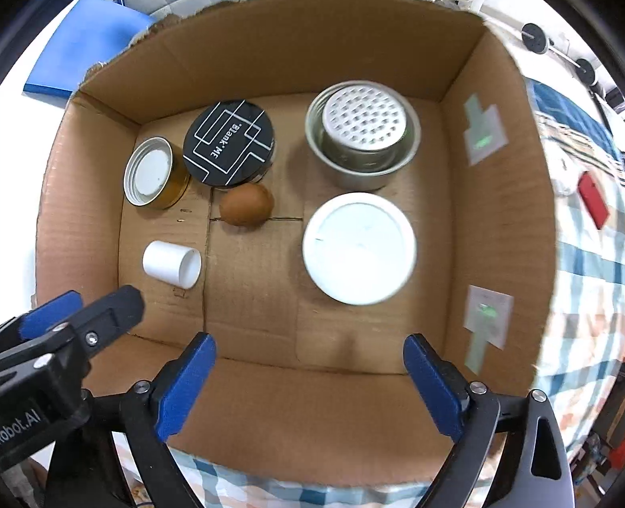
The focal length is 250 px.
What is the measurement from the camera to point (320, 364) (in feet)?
0.590

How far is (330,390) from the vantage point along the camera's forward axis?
154 mm

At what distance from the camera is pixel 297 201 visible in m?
0.186

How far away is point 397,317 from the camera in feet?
0.572

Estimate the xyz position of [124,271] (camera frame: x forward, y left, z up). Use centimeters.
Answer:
(20.3, 19.7, -1.5)

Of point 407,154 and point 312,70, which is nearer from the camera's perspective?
point 407,154

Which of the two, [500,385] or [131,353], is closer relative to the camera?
[500,385]

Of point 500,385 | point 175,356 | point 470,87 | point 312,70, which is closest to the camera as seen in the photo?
point 500,385

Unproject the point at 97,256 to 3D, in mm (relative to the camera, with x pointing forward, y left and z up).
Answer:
(175, 212, 1)

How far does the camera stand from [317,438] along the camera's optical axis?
4.09 inches

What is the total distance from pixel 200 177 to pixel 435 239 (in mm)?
184

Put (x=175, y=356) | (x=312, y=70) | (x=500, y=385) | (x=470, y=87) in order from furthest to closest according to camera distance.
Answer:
(x=175, y=356)
(x=312, y=70)
(x=470, y=87)
(x=500, y=385)

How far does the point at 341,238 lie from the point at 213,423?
0.431 ft

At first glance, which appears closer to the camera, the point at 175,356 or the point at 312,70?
the point at 312,70

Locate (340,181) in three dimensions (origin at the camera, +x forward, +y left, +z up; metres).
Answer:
(0.159, -0.018, 0.048)

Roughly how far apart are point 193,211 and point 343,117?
0.478 feet

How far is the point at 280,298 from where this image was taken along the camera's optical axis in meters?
0.186

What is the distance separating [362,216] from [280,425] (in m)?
0.130

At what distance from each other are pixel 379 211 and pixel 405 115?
0.206 ft

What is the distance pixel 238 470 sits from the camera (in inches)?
2.97

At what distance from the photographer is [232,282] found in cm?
19.1

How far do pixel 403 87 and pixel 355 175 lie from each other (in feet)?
0.367

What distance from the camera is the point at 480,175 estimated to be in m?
0.129
